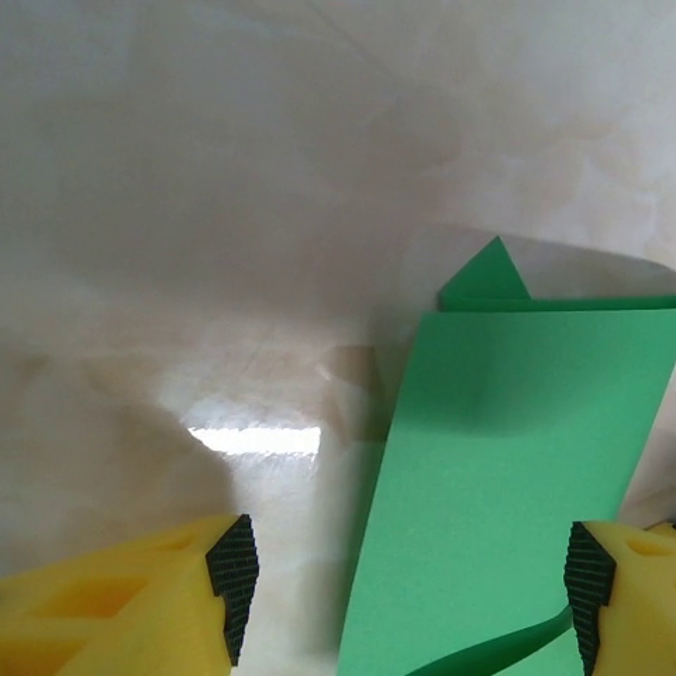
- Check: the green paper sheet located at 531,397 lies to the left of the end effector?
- No.
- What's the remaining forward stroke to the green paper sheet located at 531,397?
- 34 millimetres.
